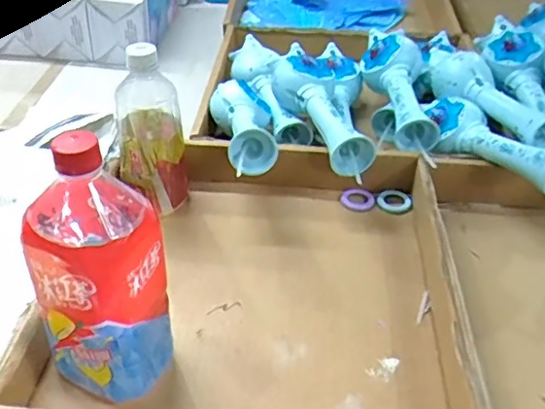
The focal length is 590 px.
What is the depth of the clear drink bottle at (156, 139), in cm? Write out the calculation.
Edges: (145, 42), (160, 213)
Physical size ≈ 18.4 cm
Apparent size = √((160 - 145)² + (213 - 42)²) = 172 px
Distance from the camera = focal length × physical size / apparent size = 590 × 18.4 / 172 = 63.1 cm
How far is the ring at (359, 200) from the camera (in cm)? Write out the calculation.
Edges: (339, 200), (375, 200)
Physical size ≈ 4.1 cm
Apparent size = 375 - 339 = 36 px
Distance from the camera = focal length × physical size / apparent size = 590 × 4.1 / 36 = 67.2 cm
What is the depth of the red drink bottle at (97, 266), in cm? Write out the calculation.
Edges: (64, 132), (131, 401)
Physical size ≈ 20.2 cm
Apparent size = √((131 - 64)² + (401 - 132)²) = 277 px
Distance from the camera = focal length × physical size / apparent size = 590 × 20.2 / 277 = 43.0 cm
